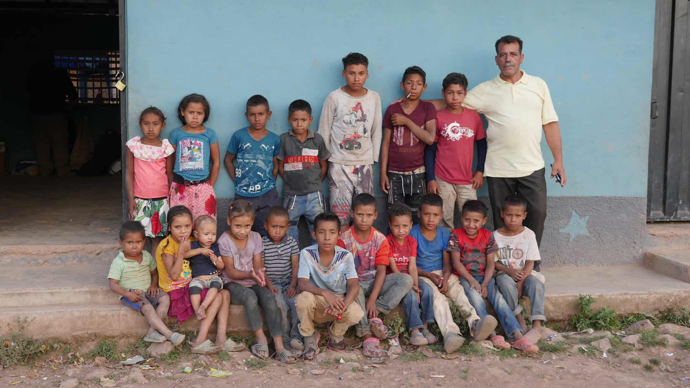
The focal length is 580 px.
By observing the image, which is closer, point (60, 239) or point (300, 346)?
point (300, 346)

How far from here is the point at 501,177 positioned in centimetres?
422

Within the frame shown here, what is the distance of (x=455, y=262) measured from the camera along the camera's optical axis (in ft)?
12.8

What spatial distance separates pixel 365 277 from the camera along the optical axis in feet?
12.3

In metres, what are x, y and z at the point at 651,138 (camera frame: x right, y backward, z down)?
(2.62, -4.93, -0.47)

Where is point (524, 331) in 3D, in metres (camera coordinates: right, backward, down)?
(1.15, -3.72, 0.89)

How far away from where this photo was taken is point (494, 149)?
13.9ft

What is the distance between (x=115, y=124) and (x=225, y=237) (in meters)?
6.97

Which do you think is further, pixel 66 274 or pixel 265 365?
pixel 66 274

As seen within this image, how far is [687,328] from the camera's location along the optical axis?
3.91 meters

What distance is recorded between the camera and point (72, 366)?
3.30m

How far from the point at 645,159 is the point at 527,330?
200cm

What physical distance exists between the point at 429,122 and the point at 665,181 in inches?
92.8

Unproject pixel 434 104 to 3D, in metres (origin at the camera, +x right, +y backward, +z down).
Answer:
(0.67, -4.32, -0.67)

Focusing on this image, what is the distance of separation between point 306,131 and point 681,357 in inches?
110

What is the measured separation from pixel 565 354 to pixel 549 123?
166 centimetres

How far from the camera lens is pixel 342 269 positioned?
11.8 ft

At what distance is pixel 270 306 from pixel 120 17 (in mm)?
2282

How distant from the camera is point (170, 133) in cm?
410

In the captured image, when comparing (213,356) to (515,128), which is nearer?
(213,356)

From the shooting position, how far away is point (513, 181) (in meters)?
4.24
